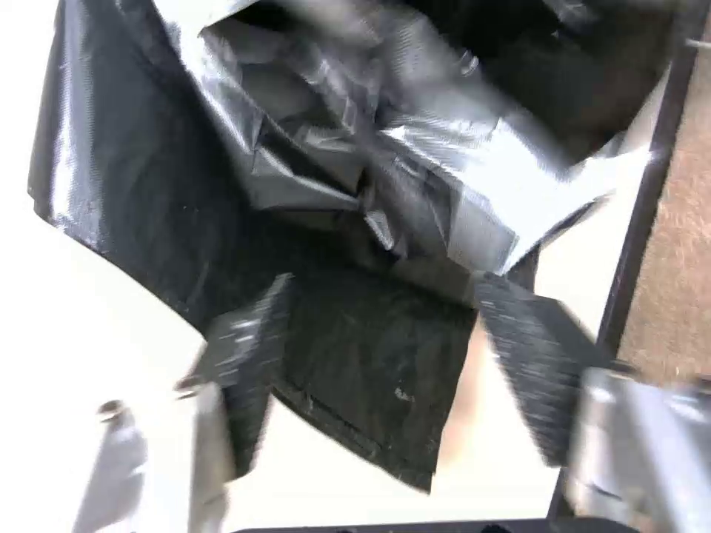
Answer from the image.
1. Pixel (666, 334) to pixel (386, 508), how far, in centimeters? A rough figure will do.
51 centimeters.
2. Please report the distance between the lens and pixel (678, 220). Use centimeters. A rough figure will do.
61 centimeters.
3. Is the distance from the camera to pixel (666, 334) smaller than the distance from the camera to pixel (296, 491)? Return a boolean.
False
